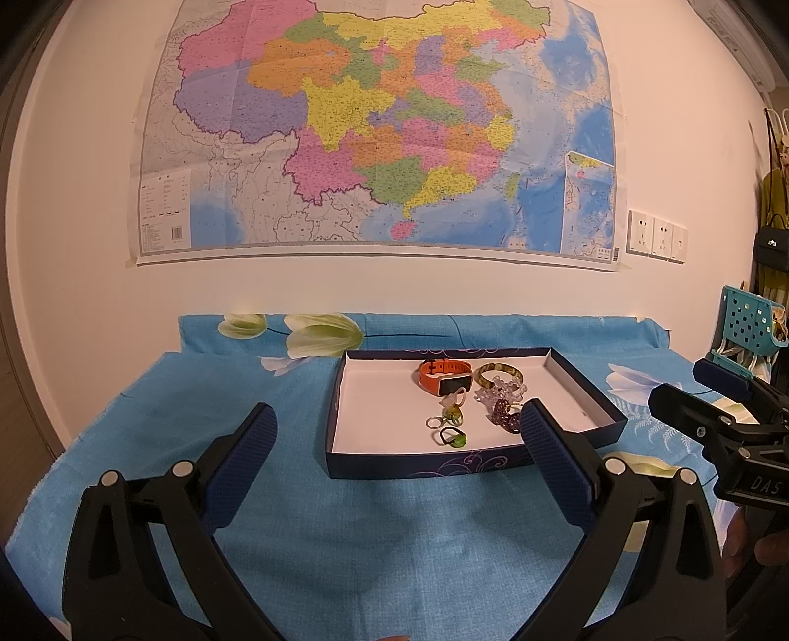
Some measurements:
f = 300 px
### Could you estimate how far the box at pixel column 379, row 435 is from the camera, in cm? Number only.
27.4

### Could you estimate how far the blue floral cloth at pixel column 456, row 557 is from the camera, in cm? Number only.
15.3

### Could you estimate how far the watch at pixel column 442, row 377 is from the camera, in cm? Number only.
33.2

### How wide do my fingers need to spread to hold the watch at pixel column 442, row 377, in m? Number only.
0.062

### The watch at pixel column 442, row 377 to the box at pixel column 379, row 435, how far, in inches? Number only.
3.9

